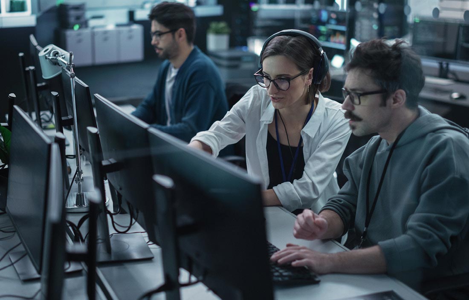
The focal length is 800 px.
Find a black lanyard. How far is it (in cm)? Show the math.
Location: (379, 186)
Edges: (357, 247), (404, 129)
Size in the image = √((404 - 357)² + (247 - 129)²) = 127 px
Physical size ≈ 32.1 cm
Distance = focal length × physical size / size in the image = 800 × 32.1 / 127 = 202.2 cm
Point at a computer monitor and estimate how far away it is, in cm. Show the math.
Location: (32, 191)
Edges: (20, 108), (32, 279)
Size in the image = √((32 - 20)² + (279 - 108)²) = 171 px
Physical size ≈ 37.6 cm
Distance = focal length × physical size / size in the image = 800 × 37.6 / 171 = 175.9 cm
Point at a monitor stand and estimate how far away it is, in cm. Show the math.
Location: (30, 268)
Edges: (13, 265), (81, 269)
Size in the image = √((81 - 13)² + (269 - 265)²) = 68 px
Physical size ≈ 16.4 cm
Distance = focal length × physical size / size in the image = 800 × 16.4 / 68 = 192.9 cm
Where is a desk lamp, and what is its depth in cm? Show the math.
Location: (51, 70)
Edges: (52, 44), (83, 210)
Size in the image = √((83 - 52)² + (210 - 44)²) = 169 px
Physical size ≈ 50.3 cm
Distance = focal length × physical size / size in the image = 800 × 50.3 / 169 = 238.1 cm
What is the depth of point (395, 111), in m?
1.94
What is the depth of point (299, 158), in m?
2.33
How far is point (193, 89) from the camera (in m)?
3.08
